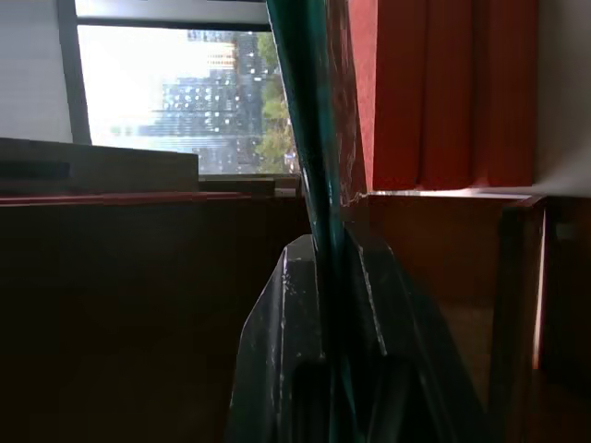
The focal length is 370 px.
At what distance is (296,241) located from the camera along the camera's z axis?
80 millimetres

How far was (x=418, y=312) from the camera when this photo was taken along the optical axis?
0.064 metres

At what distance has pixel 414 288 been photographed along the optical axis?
0.220ft

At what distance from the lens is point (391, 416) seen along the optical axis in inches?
2.45

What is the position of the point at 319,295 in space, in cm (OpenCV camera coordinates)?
(0.4, 1.3, 6.7)

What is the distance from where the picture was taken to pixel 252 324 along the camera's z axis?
0.065 metres

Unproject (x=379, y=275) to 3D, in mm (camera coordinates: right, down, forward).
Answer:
(16, 10, 68)

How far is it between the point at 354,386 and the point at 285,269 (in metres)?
0.026

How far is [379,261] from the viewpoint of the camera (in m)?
0.071

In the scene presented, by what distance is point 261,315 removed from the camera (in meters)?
0.066

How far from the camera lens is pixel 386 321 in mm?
61

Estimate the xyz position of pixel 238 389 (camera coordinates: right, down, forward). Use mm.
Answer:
(-9, 27, 58)

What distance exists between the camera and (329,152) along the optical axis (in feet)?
0.237
